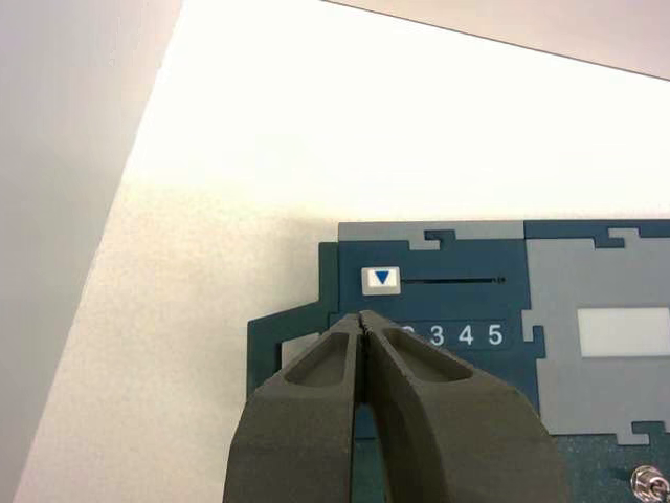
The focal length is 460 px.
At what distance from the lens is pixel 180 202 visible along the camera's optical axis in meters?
0.339

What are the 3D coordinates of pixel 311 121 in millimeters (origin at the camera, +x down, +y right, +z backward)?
(-102, -19, -353)

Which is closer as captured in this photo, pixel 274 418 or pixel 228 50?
pixel 274 418

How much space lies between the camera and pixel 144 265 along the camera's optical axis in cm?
32.9

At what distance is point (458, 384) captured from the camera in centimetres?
8.7

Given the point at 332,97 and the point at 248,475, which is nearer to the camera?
the point at 248,475

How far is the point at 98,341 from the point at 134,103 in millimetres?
178

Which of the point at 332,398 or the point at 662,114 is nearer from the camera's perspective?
the point at 332,398

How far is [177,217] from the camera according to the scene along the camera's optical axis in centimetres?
33.7

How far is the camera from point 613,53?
352 mm

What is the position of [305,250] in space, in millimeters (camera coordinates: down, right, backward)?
(0, -22, -332)

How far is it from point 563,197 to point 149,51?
333 millimetres

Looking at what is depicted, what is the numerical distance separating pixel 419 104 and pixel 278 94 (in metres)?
0.111

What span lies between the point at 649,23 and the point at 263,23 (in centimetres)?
28.6

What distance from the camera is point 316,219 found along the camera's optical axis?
0.336m

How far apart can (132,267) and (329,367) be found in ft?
0.897

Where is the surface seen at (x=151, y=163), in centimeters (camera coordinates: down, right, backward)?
(-6.7, -14.1, -34.5)

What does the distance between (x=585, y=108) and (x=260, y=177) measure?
0.261 metres

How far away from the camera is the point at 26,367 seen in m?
0.290

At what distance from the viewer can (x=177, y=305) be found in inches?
12.74

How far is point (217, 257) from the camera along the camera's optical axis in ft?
1.086
